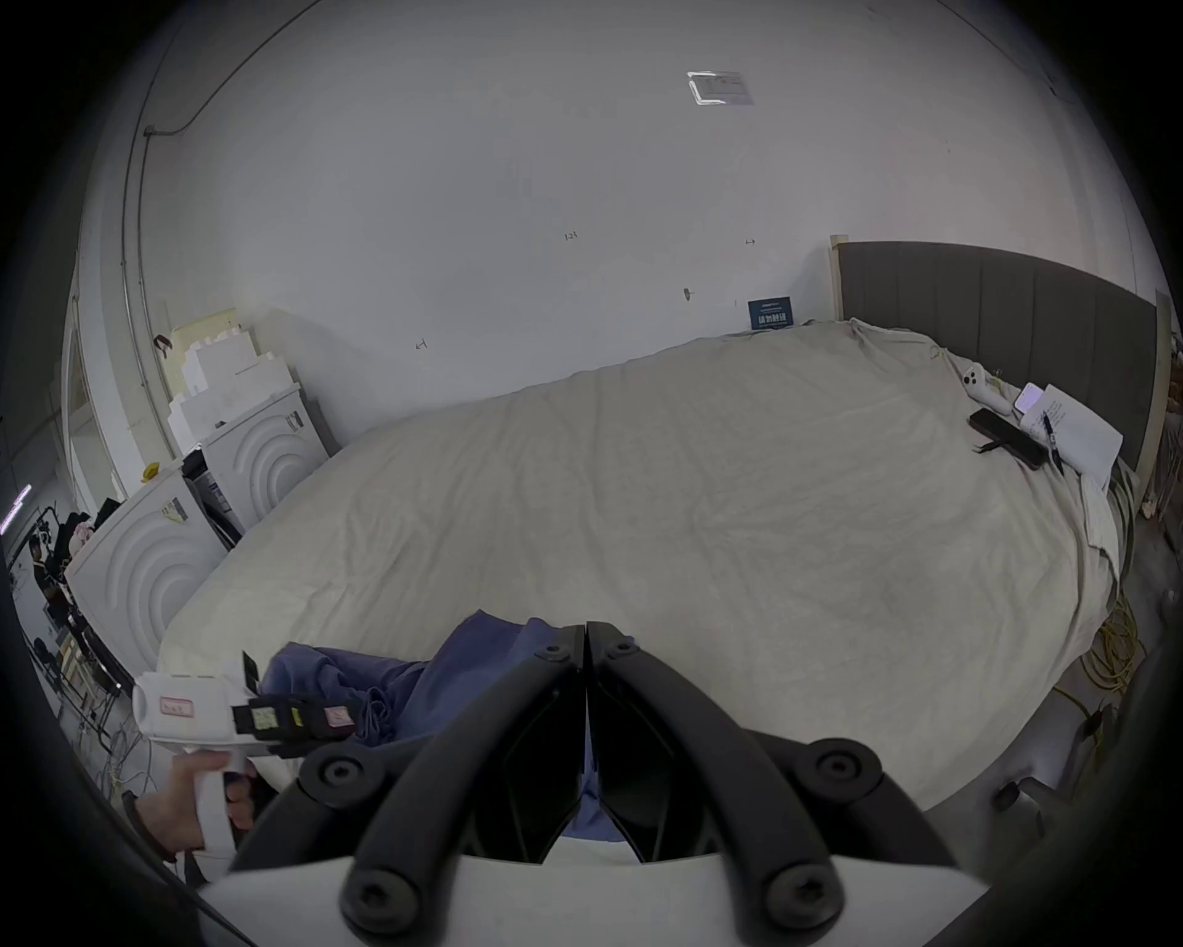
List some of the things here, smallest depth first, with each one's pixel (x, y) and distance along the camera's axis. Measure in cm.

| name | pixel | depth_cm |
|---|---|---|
| blue cloth | [398, 700] | 23.2 |
| dark blue box | [772, 313] | 109.0 |

